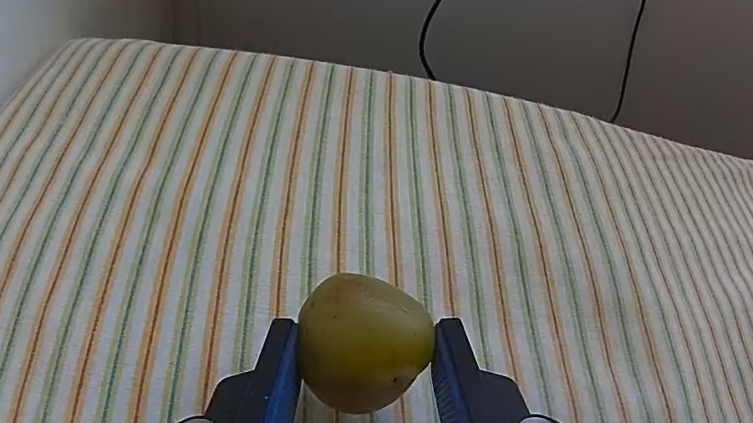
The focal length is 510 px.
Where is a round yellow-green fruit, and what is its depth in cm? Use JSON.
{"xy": [363, 342], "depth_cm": 10.7}
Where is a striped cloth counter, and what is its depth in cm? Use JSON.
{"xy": [124, 189], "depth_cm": 16.5}
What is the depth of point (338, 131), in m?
0.203
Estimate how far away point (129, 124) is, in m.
0.186
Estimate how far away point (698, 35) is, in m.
0.399
